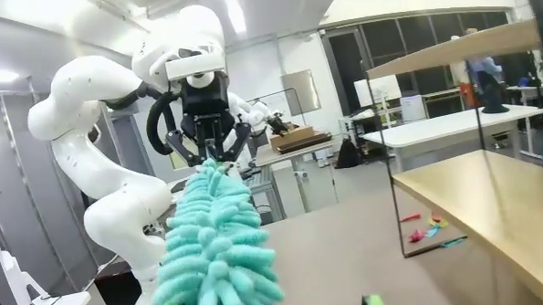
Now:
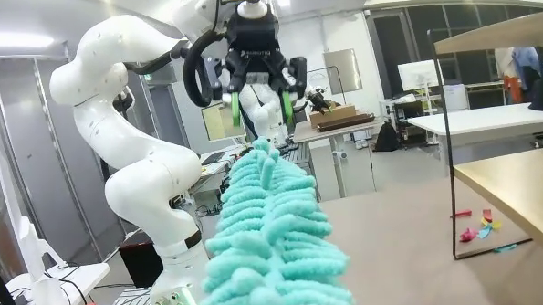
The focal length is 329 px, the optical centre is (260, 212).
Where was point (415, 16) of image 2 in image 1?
[370, 32]
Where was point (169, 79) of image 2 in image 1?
[131, 111]
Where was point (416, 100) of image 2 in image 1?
[374, 115]
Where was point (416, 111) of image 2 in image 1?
[375, 126]
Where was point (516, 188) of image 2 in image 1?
[445, 188]
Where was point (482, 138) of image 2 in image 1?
[435, 146]
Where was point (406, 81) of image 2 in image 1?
[363, 97]
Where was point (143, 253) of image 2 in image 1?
[118, 283]
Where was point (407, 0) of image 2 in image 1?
[361, 17]
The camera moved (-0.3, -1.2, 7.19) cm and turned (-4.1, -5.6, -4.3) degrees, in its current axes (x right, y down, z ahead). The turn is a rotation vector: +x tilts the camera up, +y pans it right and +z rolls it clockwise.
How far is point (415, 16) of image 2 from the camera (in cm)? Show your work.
Same point in image 1: (370, 32)
Lens distortion: too large to triangulate
Depth ≈ 523.1 cm
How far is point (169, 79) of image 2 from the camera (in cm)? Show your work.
Same point in image 1: (131, 111)
Lens distortion: too large to triangulate
Depth ≈ 534.9 cm
